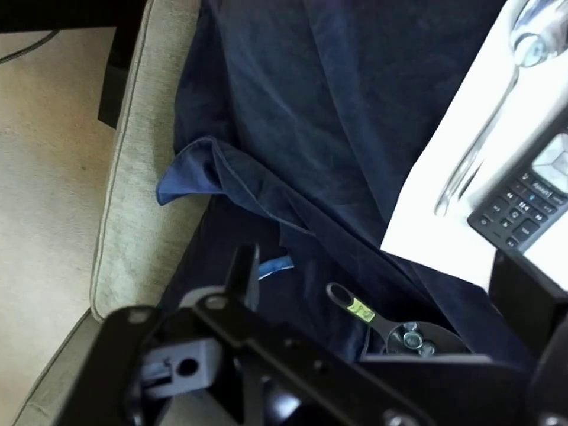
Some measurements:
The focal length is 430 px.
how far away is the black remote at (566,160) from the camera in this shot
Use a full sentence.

The estimated depth of the black remote at (566,160) from the camera is 0.299 m.

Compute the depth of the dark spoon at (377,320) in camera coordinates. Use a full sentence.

The estimated depth of the dark spoon at (377,320) from the camera is 0.447 m.

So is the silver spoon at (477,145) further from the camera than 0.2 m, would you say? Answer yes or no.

Yes

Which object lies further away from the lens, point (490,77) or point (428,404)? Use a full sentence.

Comparing point (490,77) with point (428,404), the object at greater depth is point (490,77).

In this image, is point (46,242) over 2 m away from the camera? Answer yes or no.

No

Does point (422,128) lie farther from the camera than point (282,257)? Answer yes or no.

No

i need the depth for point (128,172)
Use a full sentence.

As far as I can tell, point (128,172) is 0.675 m from the camera.

